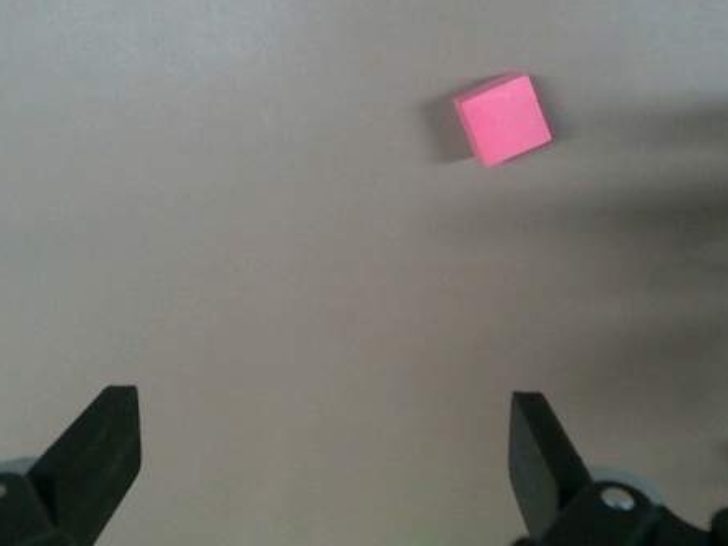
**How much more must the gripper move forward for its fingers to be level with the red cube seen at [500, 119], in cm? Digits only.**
37

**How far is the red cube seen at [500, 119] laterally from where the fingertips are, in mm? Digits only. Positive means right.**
122

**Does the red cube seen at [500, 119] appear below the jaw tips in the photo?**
no

